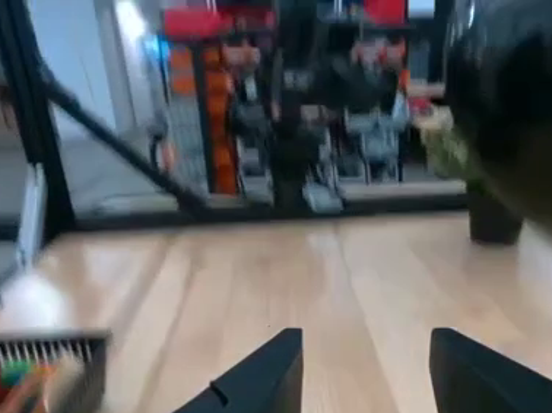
Input: What's the approach-axis offset to the small black slotted plastic bin at column 10, row 349 from the fingertips? (in cm) Digits only.
Output: 22
Input: how far left or right do the fingers have to go to be in line with the small black slotted plastic bin at column 10, row 349
(in cm) Digits only. Count right as positive.
Output: -25
Input: Please tell me how far I should go up or down in the tool frame to center on the small black slotted plastic bin at column 10, row 349. (in cm) Digits only. Count down as positive.
Output: +13
